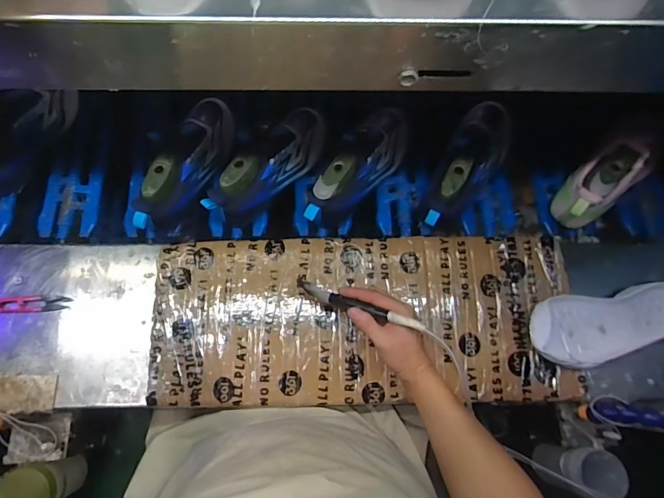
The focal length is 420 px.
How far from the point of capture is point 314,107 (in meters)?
0.72

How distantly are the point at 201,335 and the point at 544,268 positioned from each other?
20.54 inches

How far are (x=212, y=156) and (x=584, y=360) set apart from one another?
622 millimetres

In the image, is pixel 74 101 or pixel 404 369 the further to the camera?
pixel 74 101

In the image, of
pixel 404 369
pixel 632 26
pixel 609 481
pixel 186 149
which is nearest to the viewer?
pixel 632 26

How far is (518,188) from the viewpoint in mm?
814

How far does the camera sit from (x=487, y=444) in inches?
19.53

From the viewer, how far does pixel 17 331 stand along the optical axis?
55.3 centimetres

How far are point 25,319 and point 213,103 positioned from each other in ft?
1.45

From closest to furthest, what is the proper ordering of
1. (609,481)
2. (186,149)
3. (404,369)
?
(404,369), (186,149), (609,481)

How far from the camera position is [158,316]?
57.4cm

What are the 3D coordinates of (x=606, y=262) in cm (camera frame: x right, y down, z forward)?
(44.0, 2.1, 71.2)

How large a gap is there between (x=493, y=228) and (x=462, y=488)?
0.40 metres

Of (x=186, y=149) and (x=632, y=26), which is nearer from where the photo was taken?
(x=632, y=26)

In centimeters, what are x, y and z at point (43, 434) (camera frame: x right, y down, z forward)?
(-41.1, 26.4, 55.7)

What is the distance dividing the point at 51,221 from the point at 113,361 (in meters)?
0.26

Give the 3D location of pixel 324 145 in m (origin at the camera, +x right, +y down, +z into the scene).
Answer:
(-0.015, -0.178, 0.715)

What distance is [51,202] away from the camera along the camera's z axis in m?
0.65

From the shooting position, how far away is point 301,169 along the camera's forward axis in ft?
2.24

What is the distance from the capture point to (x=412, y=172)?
2.383 feet

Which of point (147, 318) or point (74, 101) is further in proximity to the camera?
point (74, 101)

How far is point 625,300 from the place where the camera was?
2.084 feet

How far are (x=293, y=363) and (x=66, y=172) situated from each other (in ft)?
1.61
